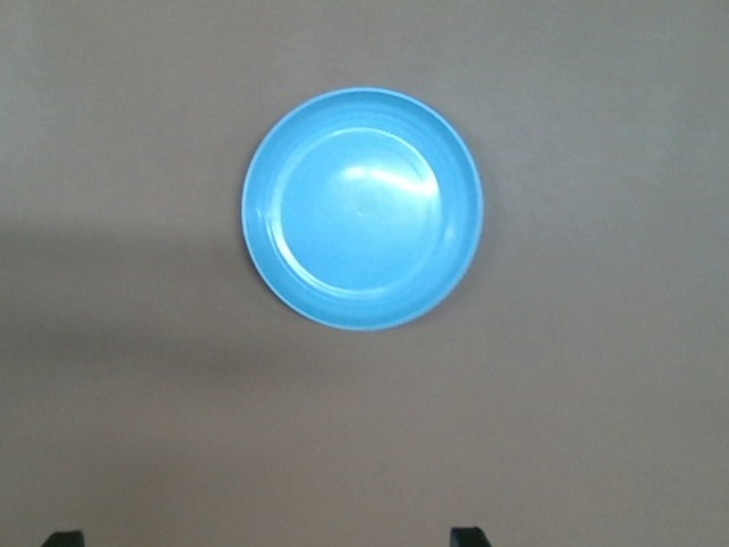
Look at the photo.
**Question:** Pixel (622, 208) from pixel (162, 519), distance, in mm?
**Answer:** 504 millimetres.

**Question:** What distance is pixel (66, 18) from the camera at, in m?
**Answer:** 0.511 metres.

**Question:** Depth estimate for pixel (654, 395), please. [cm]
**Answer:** 56.6 centimetres.

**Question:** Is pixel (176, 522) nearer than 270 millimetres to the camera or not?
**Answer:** No.

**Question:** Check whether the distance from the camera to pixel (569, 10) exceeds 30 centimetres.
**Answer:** Yes.

